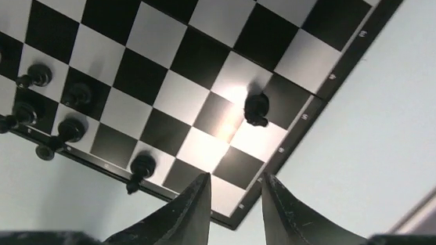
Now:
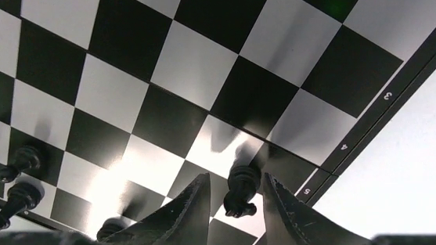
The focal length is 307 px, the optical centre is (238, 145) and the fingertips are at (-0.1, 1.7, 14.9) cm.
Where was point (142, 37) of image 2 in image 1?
out of view
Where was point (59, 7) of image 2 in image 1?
out of view
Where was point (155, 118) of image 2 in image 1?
[189, 55]
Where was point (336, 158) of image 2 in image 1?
[326, 86]
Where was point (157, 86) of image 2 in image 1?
[194, 28]
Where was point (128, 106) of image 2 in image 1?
[169, 46]
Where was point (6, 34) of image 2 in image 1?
out of view
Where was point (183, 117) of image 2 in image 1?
[211, 54]
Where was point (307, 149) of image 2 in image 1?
[304, 79]
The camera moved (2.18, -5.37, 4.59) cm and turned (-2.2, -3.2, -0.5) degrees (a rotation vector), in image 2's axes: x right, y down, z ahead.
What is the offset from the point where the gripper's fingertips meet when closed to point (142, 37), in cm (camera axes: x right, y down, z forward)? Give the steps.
Match in image 1: out of view, so can't triangulate
Depth by eye ≈ 13.5 cm
Right of the camera = (x − centre x) × depth / focal length = (142 − 238) × 13.5 / 307 = -4.2 cm
Down from the camera = (y − centre y) × depth / focal length = (37 − 145) × 13.5 / 307 = -4.7 cm
Offset = (right, down, depth) − fingertips = (-4.2, -4.7, 13.5) − (-0.1, 1.7, 14.9) = (-4.1, -6.4, -1.4) cm
Between the fingers? no
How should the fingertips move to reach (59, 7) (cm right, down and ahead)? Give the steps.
Match in image 1: out of view, so can't triangulate
Depth by eye ≈ 13.2 cm
Right of the camera = (x − centre x) × depth / focal length = (59 − 238) × 13.2 / 307 = -7.7 cm
Down from the camera = (y − centre y) × depth / focal length = (7 − 145) × 13.2 / 307 = -5.9 cm
Offset = (right, down, depth) − fingertips = (-7.7, -5.9, 13.2) − (-0.1, 1.7, 14.9) = (-7.6, -7.6, -1.7) cm
Between the fingers? no
